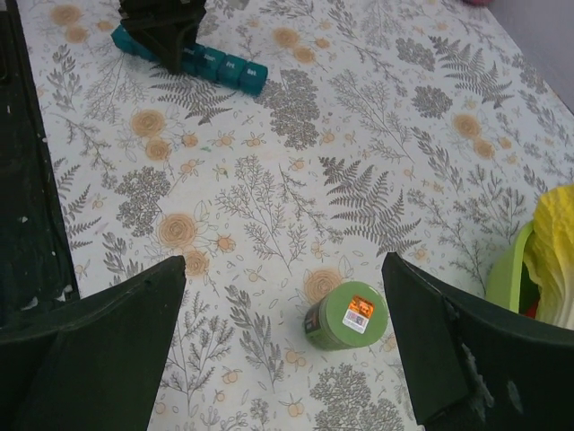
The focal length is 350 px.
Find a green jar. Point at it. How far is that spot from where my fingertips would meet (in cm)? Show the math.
Where the fingertips would meet: at (284, 264), depth ≈ 14.9 cm
Green jar: at (350, 319), depth ≈ 26.4 cm
Ahead = object depth - fingertip depth = 26.4 - 14.9 = 11.5 cm
Right of the fingertips ≈ 4.9 cm
Down from the fingertips ≈ 5.6 cm
Straight-line distance = √(ahead² + right² + down²) = √(11.5² + 4.9² + 5.6²) = 13.7 cm
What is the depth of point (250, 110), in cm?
45.4
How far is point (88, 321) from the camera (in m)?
0.080
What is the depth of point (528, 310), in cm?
37.8
